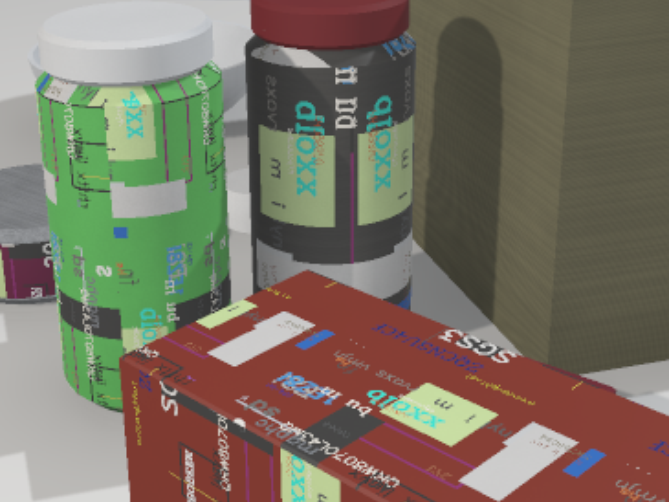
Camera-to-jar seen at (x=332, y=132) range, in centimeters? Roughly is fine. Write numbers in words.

forty-three centimetres

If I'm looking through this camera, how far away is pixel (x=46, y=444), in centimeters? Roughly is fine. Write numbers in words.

forty-two centimetres

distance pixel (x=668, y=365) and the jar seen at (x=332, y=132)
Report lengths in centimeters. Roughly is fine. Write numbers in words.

sixteen centimetres

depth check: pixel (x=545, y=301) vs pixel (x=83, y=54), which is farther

pixel (x=545, y=301)

